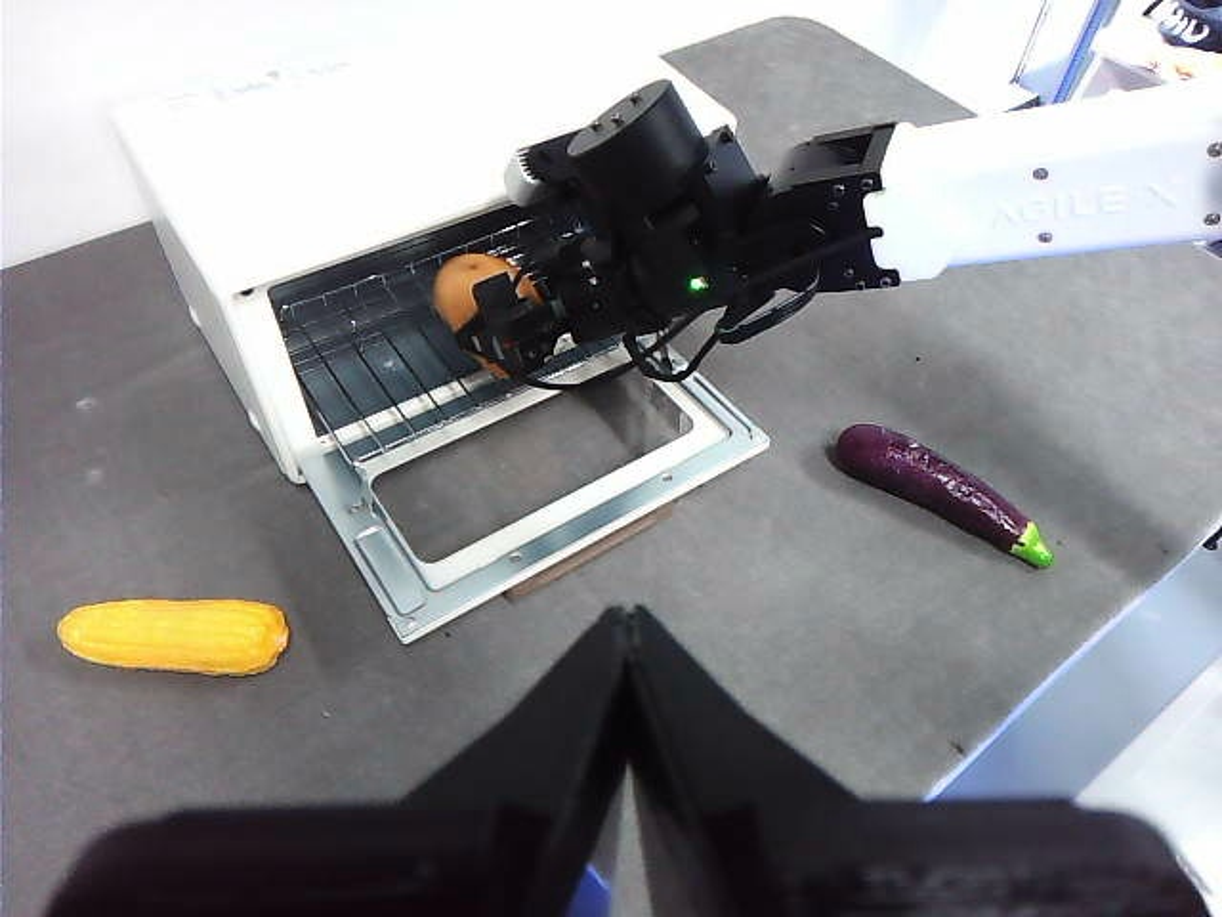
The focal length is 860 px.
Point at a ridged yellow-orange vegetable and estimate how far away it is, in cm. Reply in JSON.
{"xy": [174, 637], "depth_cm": 51.8}
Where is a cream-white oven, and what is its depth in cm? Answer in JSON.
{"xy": [251, 134], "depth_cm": 54.5}
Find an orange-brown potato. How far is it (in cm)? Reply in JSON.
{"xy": [468, 291], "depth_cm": 58.4}
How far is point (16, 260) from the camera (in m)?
0.764
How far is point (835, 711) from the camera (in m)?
0.554
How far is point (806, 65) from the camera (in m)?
1.063
